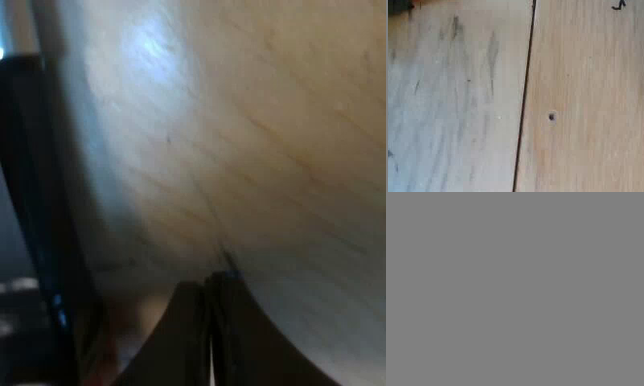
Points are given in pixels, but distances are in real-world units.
**I'm wondering how far point (x=619, y=61) is from point (x=481, y=188).**
113 millimetres

**Depth of point (x=493, y=173) from the viewer?**
304 millimetres

**distance from camera to point (x=504, y=112)?**
318 millimetres

**In this picture, how far from the camera is point (x=619, y=61)?**
348 millimetres

**How far is point (x=440, y=94) to point (x=504, y=112)?**
36 millimetres

